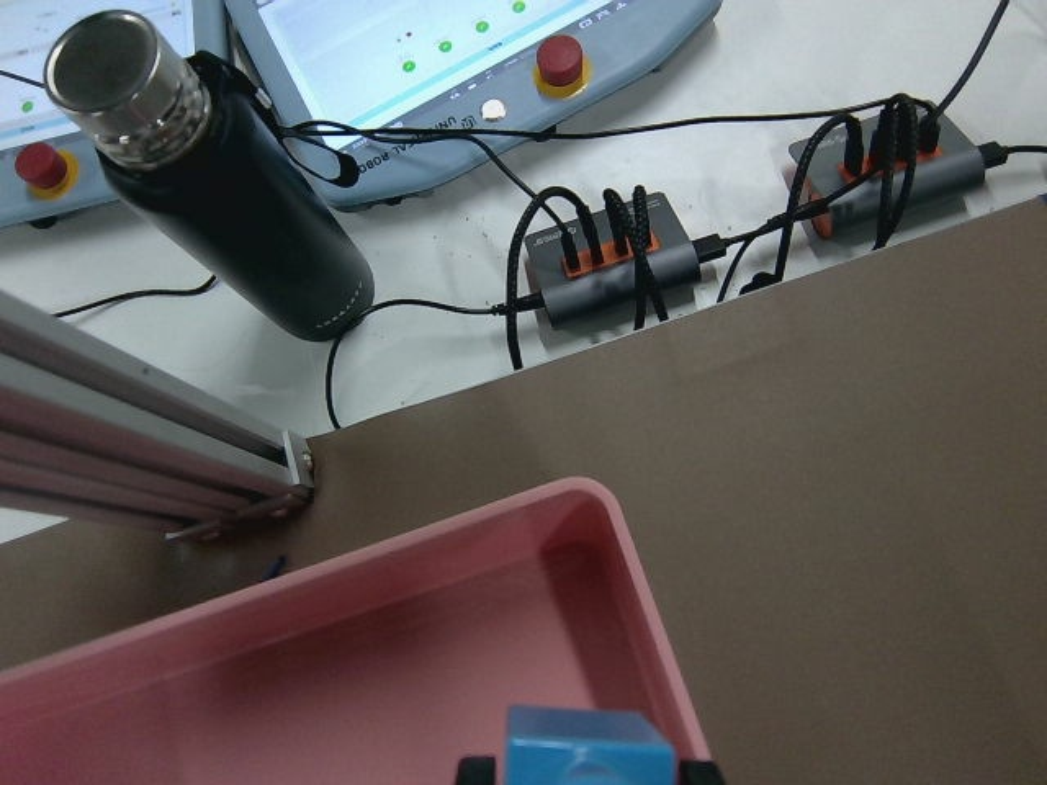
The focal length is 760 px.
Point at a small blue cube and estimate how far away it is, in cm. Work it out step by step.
Position in the image: (586, 749)
Endpoints: (506, 745), (671, 745)
Apparent span = 671 - 506 = 165 px
Physical span ≈ 3.2 cm
Distance = focal length × physical span / apparent span = 760 × 3.2 / 165 = 14.7 cm
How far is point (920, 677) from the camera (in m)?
0.30
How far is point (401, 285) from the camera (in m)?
0.50
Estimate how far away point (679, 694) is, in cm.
22.0
